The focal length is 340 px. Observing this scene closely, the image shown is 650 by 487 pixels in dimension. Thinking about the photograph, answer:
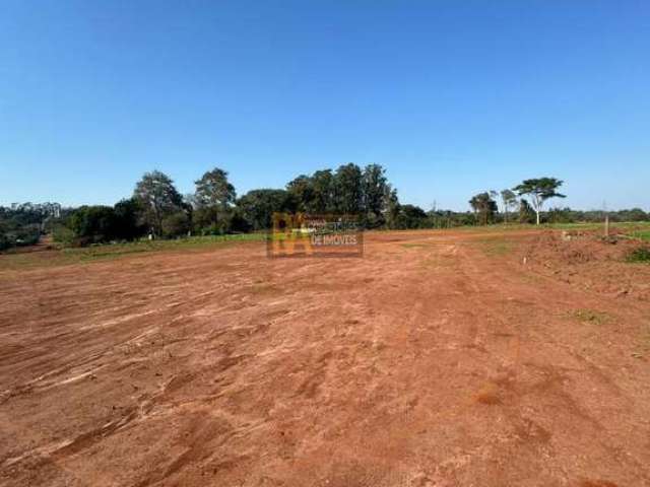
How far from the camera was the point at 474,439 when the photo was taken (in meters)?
2.82

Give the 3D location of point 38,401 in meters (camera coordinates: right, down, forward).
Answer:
(-3.22, 1.77, 3.85)

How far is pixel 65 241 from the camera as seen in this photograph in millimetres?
35594

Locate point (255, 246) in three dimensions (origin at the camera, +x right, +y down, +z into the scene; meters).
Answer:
(-5.12, 0.19, 25.30)

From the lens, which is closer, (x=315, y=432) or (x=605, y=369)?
(x=315, y=432)

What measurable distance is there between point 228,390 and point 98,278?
1123cm

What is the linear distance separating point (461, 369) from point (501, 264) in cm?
891

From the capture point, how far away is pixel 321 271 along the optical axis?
493 inches

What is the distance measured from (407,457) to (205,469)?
155cm

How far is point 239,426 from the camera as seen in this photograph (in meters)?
3.16

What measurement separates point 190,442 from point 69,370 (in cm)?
287

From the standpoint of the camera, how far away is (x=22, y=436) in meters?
3.20

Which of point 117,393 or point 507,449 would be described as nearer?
point 507,449

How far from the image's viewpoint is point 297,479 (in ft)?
8.11

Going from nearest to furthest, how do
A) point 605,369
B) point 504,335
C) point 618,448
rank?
point 618,448, point 605,369, point 504,335

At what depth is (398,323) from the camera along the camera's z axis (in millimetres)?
6008

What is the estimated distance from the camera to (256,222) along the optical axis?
50.3 meters

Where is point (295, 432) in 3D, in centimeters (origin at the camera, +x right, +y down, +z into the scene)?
(-26, 167, 303)

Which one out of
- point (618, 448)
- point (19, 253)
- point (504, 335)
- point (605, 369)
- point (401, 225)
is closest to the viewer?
point (618, 448)

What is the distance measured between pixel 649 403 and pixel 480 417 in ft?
5.42

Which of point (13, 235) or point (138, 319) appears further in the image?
point (13, 235)

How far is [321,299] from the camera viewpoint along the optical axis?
8.10 m

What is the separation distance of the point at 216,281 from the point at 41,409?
24.2ft
